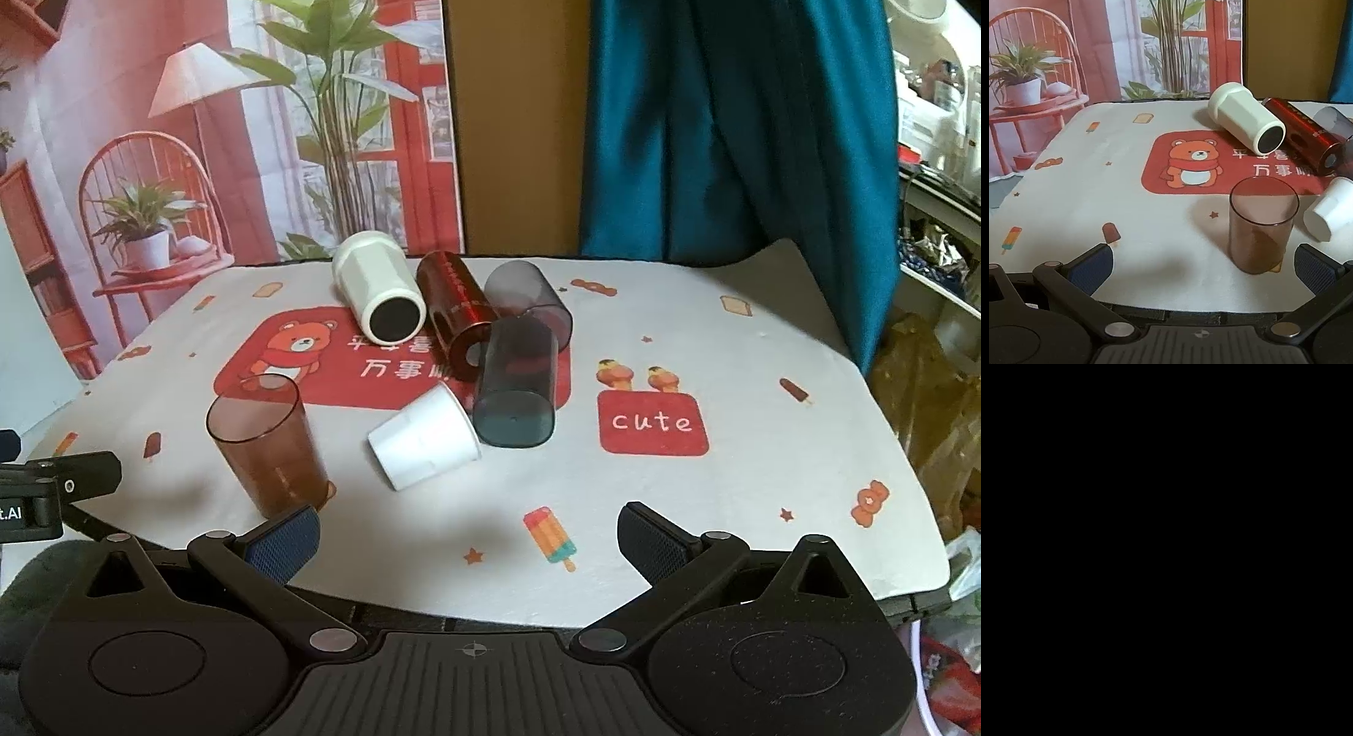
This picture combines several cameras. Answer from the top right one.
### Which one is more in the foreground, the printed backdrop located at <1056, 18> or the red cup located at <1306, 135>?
the red cup

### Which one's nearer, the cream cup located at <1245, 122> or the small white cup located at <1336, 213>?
the small white cup

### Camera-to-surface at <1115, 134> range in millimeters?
571mm

